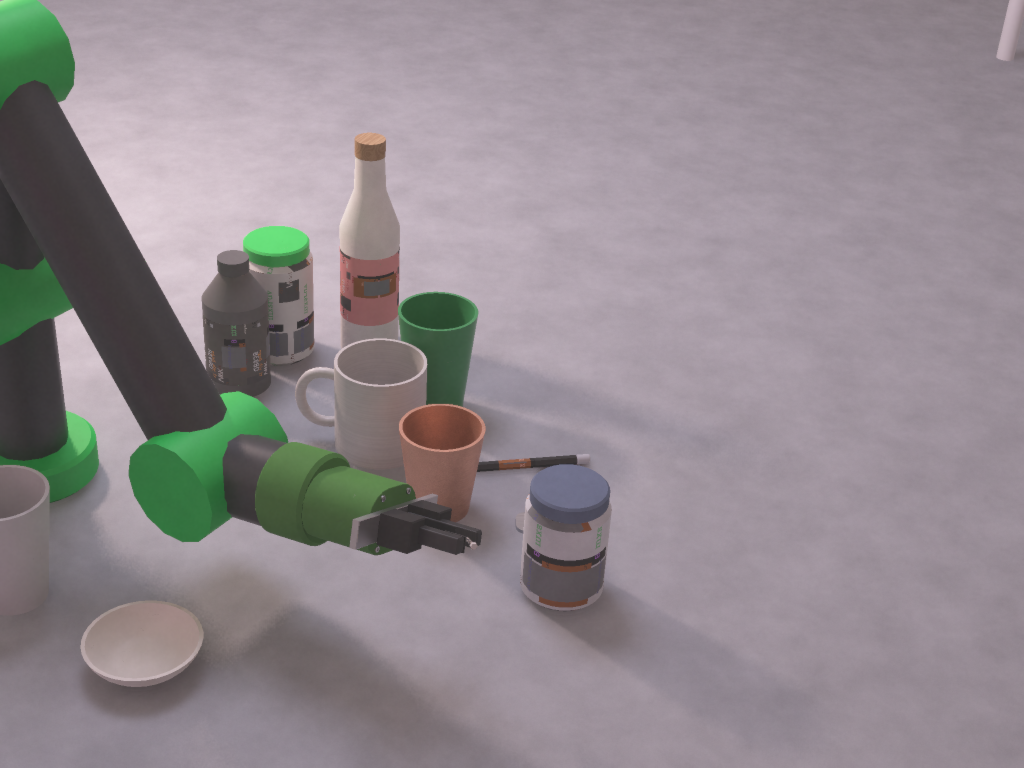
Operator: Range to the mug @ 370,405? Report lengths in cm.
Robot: 134 cm
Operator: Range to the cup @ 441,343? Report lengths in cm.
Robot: 139 cm
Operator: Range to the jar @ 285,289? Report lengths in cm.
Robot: 147 cm
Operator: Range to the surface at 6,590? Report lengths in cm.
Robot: 116 cm
